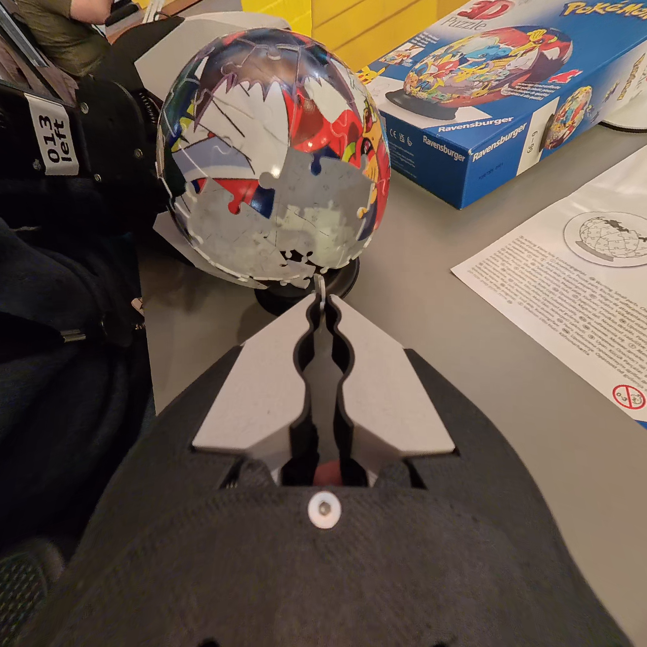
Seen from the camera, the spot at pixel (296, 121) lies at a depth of 0.104 m.
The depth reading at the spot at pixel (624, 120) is 0.215 m.
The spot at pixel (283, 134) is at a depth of 0.104 m.
